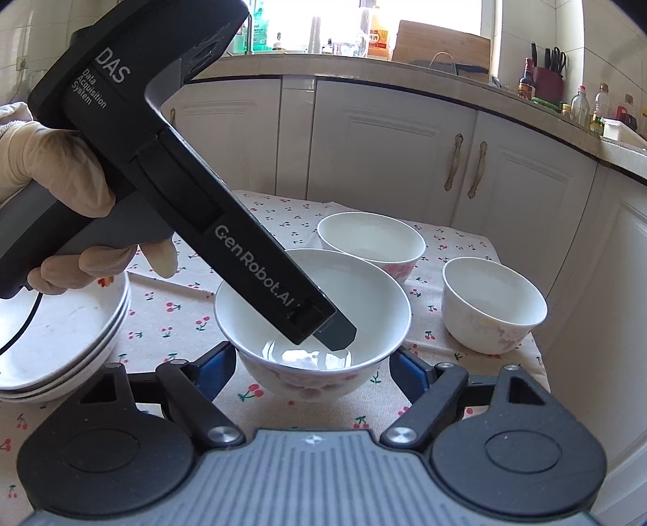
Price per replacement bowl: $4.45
Input: How far does the camera sit from the bowl at (371, 317)? (Unit: m)
Output: 0.170 m from the camera.
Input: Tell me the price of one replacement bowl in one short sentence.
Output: One replacement bowl costs $4.45.
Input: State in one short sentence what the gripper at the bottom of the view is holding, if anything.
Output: The gripper isn't holding anything.
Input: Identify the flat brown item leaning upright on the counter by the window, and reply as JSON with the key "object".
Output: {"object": "cutting board"}
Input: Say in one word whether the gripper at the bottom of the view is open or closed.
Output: Open
Input: distance from camera to the spot at (153, 193)? (Unit: m)
Output: Close to 0.076 m.
